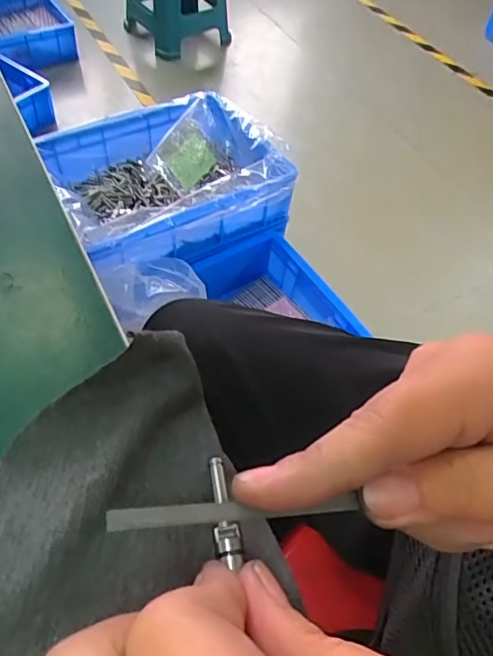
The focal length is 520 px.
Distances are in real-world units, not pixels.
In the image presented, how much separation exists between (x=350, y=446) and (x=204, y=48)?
161.6 centimetres

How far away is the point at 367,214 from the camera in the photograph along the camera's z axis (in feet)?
4.436

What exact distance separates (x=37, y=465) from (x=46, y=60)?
1458 millimetres

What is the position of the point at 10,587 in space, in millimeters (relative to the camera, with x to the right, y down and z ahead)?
(-58, 64, 128)

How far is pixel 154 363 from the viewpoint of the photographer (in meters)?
0.157

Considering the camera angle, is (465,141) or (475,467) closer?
(475,467)

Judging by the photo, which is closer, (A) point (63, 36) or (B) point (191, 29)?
(A) point (63, 36)

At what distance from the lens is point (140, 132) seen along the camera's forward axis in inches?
36.30

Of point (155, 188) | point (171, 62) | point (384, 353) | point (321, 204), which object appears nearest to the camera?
point (384, 353)

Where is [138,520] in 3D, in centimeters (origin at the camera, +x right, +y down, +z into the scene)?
(-2.7, 4.8, 12.8)

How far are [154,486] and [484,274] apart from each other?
3.971 ft

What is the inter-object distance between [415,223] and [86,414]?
4.094 feet

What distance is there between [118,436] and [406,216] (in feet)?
4.153

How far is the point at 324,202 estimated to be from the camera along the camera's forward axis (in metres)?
1.267

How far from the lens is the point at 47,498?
143mm

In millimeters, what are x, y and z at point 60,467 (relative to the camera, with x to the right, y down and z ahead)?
(-53, 40, 149)

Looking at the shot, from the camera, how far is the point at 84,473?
0.143 m

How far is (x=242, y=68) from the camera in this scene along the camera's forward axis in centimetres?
150.2

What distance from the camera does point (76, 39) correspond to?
4.269ft

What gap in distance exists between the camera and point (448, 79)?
1.548 metres

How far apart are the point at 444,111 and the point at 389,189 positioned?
33.6cm

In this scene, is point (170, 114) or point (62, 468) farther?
point (170, 114)

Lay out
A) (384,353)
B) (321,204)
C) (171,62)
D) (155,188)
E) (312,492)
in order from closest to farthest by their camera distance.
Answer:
(312,492)
(384,353)
(155,188)
(321,204)
(171,62)
